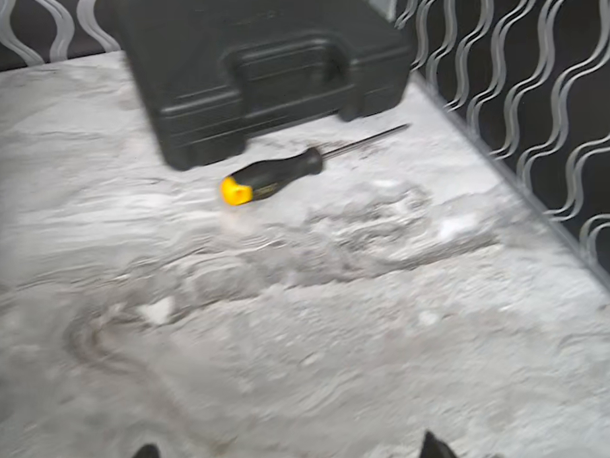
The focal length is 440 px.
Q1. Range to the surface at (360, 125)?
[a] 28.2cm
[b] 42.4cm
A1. b

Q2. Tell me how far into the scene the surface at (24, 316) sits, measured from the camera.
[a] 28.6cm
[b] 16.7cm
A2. a

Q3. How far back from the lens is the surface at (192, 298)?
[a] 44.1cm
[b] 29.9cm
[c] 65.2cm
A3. b

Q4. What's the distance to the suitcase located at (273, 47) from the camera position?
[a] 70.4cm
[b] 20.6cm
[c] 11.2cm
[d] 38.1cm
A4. d

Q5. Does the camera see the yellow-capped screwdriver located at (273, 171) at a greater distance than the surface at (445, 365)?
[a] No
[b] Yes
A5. b

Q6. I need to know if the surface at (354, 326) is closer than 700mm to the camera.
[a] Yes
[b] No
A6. a

